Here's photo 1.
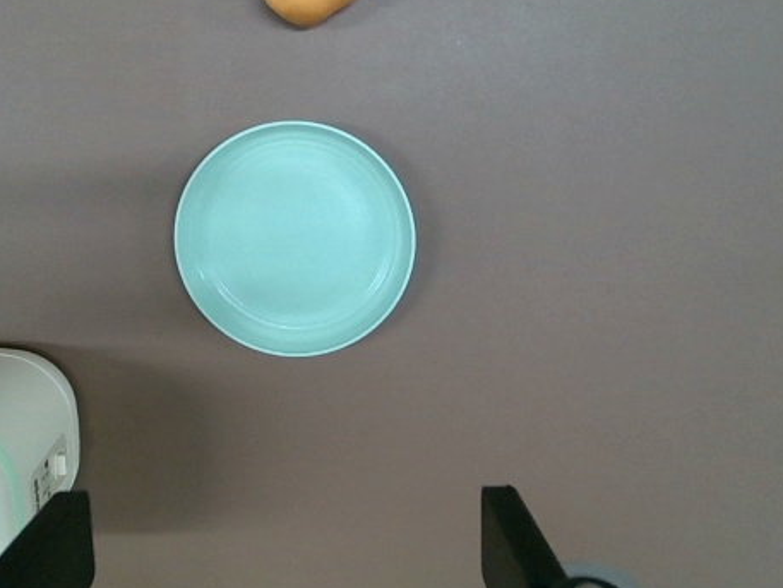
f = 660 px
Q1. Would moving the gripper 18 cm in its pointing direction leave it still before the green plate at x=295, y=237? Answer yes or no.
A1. yes

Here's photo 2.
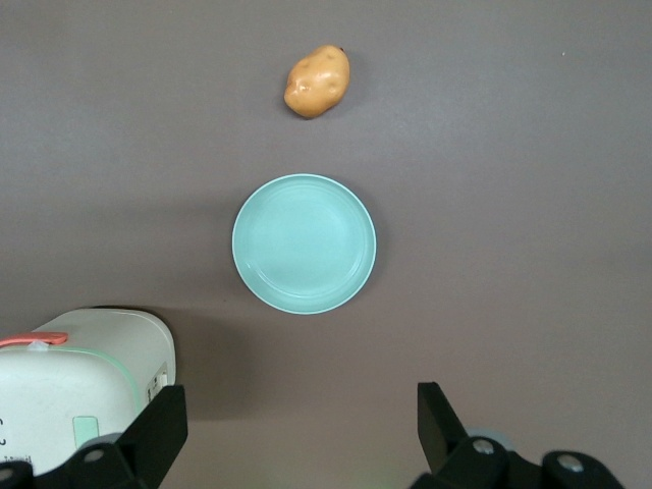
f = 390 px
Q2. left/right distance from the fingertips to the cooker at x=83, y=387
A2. 26.0 cm to the left

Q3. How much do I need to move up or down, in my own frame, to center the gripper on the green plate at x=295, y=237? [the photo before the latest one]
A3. 1.5 cm up

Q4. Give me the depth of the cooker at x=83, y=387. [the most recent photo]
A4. 42.2 cm

